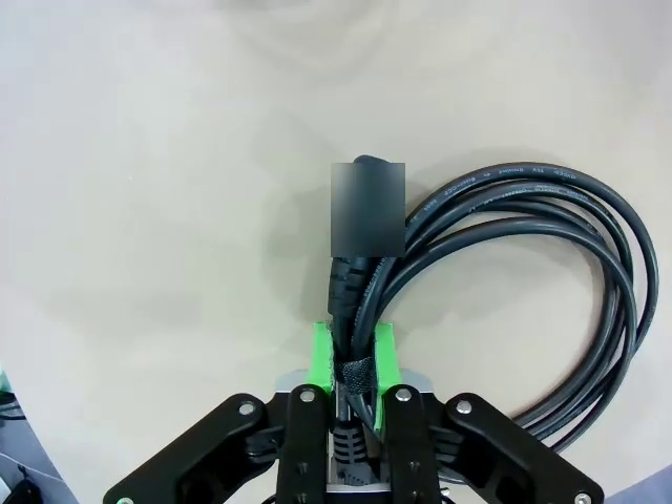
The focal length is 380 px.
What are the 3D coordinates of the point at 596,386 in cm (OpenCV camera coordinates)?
(13.6, 6.6, 16.0)

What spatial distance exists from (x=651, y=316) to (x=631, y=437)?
99 millimetres

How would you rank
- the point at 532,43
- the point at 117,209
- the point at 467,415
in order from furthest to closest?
1. the point at 117,209
2. the point at 532,43
3. the point at 467,415

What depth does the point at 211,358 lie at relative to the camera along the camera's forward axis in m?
0.163

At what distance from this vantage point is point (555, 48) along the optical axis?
0.410ft

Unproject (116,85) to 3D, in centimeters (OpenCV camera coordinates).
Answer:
(-9.7, -7.7, 13.4)

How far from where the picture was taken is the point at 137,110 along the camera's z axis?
13.7 cm

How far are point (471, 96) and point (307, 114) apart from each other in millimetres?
65

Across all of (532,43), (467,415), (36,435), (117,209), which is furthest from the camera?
(36,435)

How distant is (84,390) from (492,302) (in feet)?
0.715

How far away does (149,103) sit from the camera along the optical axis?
5.35 inches

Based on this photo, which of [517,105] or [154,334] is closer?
[517,105]

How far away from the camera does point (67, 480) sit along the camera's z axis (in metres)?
0.197

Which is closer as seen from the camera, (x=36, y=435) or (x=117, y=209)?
(x=117, y=209)

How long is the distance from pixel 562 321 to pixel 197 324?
6.58 inches

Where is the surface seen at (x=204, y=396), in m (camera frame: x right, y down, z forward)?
(-0.065, 0.065, 0.169)

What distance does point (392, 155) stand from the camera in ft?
0.458

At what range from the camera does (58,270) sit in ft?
0.510

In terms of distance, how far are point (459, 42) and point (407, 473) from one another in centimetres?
14.7

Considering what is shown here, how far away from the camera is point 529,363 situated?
0.161 m

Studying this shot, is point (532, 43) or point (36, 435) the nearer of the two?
point (532, 43)

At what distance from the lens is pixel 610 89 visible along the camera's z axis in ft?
0.418

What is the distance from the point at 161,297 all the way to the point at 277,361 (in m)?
0.060
